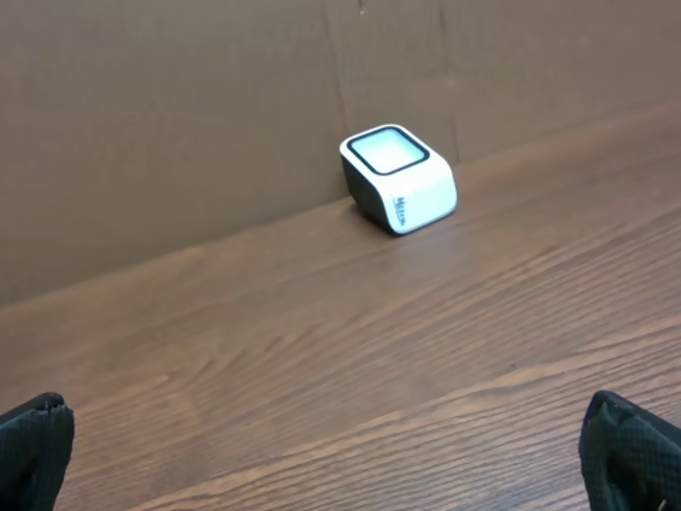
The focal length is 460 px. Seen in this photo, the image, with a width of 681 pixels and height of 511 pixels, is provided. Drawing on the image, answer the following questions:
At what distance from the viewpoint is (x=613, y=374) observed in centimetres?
29.9

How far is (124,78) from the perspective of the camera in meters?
0.513

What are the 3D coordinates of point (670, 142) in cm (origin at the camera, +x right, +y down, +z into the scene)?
(38.9, -13.3, 56.3)

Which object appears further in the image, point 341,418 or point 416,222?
point 416,222

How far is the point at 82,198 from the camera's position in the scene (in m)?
0.561

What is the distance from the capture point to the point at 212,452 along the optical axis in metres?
0.309

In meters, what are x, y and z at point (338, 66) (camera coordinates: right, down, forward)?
(-0.003, -0.230, 0.562)

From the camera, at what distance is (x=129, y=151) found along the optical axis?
1.806 ft

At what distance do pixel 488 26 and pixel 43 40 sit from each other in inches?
20.45

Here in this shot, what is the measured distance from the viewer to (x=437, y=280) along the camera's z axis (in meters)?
0.424

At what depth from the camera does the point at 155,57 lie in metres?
0.511

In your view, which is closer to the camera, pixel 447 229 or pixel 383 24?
pixel 447 229

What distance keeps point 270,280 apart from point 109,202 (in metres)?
0.252

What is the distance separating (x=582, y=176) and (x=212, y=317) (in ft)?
1.436

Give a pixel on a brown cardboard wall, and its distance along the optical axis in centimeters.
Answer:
(142, 115), 53.6 centimeters

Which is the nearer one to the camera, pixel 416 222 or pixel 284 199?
pixel 416 222

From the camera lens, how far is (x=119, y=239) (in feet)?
1.954

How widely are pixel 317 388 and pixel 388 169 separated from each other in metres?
0.260
